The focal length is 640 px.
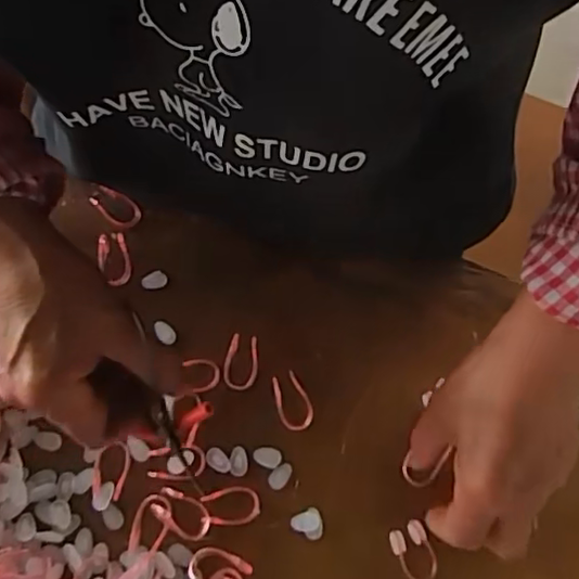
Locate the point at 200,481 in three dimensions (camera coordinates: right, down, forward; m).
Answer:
(-0.056, 0.119, 0.415)

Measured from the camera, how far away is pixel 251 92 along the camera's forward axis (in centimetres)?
22.1

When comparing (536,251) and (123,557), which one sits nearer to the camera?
(536,251)

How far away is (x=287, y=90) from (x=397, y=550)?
294 millimetres

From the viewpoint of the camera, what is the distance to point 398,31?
0.184 metres

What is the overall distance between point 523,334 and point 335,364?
0.139 m

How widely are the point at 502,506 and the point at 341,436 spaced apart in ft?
0.390

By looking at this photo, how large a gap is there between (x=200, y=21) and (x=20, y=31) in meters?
0.064

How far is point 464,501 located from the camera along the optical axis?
339 millimetres

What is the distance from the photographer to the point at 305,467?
1.373 feet

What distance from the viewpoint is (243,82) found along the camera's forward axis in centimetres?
21.7

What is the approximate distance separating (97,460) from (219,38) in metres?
0.303

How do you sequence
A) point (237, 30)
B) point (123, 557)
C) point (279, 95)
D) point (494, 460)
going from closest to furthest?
point (237, 30)
point (279, 95)
point (494, 460)
point (123, 557)

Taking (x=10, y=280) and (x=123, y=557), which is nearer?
(x=10, y=280)

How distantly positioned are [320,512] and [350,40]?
30.9cm

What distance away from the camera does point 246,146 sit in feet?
0.841

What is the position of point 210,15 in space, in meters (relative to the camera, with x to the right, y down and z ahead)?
(-0.025, -0.087, 0.194)

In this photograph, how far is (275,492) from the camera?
416 mm

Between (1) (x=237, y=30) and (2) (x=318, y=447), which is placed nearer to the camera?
(1) (x=237, y=30)

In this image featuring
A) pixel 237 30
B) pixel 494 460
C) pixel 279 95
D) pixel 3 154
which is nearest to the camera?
pixel 237 30

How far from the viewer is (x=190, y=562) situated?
1.330 feet

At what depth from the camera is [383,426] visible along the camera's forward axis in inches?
16.66

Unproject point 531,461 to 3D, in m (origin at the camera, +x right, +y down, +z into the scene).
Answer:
(0.119, 0.083, 0.327)
